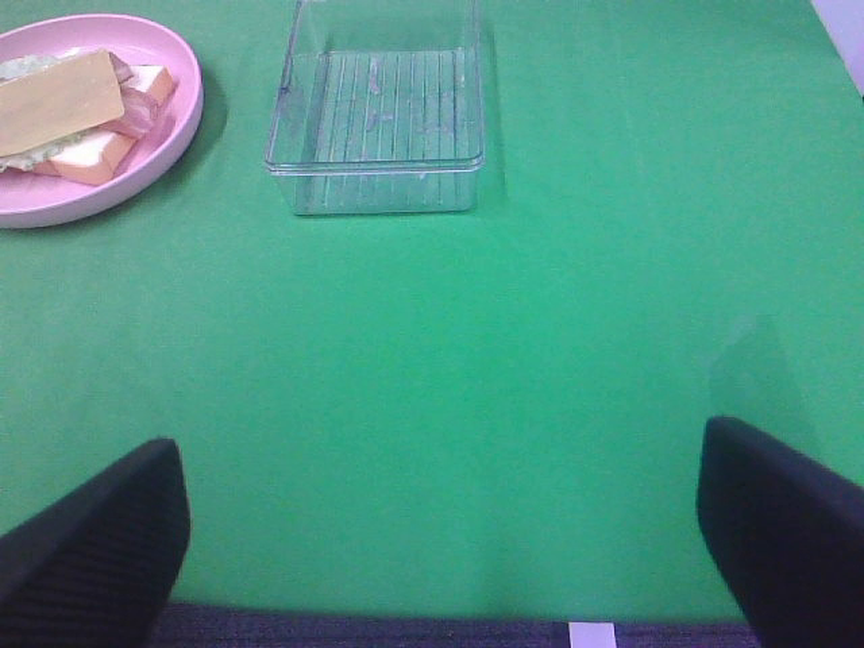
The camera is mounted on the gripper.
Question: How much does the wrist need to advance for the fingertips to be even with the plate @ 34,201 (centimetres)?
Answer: 34.4 cm from the fingertips.

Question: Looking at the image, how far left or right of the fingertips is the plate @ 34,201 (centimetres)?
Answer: Probably 25.3 cm left.

